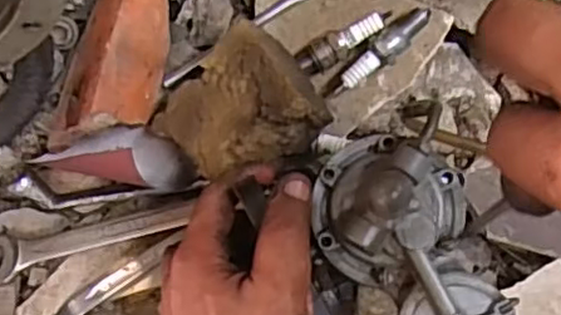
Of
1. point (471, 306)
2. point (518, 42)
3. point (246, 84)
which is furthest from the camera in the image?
point (246, 84)

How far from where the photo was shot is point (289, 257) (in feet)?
1.15

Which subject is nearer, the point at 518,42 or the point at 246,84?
the point at 518,42

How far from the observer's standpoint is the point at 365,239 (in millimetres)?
348

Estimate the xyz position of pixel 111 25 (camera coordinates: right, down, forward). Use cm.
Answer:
(-10.5, -8.2, 45.6)

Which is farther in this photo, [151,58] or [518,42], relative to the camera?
[151,58]

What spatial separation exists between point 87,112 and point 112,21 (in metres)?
0.06

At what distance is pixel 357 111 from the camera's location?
0.47 meters

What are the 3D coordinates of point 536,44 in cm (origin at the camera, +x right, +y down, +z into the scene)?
(6.8, -3.0, 19.9)

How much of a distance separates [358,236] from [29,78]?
0.832 feet

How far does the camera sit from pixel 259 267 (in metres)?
0.35

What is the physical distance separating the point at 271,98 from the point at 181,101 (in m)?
0.07

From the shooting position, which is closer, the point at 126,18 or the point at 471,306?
the point at 471,306

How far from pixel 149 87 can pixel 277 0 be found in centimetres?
10.0

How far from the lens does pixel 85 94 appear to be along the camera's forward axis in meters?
0.45

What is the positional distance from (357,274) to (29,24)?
20.3cm

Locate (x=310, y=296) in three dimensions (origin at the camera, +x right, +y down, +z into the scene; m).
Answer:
(0.015, 0.067, 0.355)

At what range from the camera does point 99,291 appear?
47.0 centimetres

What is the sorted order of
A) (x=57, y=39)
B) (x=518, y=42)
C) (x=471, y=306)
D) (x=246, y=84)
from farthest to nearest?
(x=57, y=39), (x=246, y=84), (x=471, y=306), (x=518, y=42)

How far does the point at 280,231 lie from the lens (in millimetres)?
354

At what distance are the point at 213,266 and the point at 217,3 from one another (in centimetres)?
21.7

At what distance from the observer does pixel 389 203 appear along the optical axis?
328 millimetres

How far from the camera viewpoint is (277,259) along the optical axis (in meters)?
0.35
